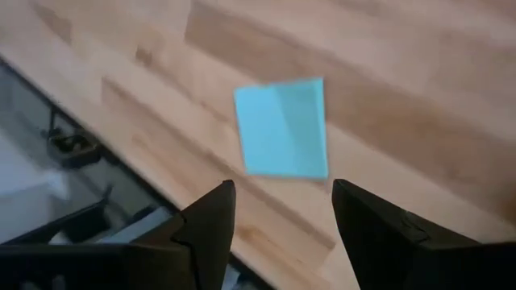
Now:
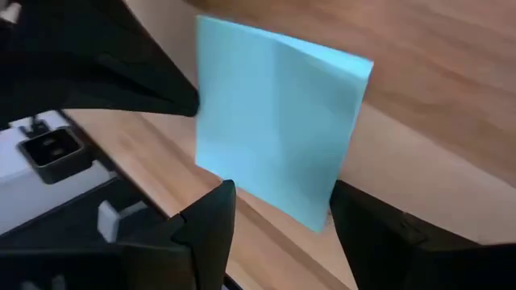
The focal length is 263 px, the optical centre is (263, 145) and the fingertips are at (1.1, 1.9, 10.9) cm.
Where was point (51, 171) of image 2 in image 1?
[70, 160]
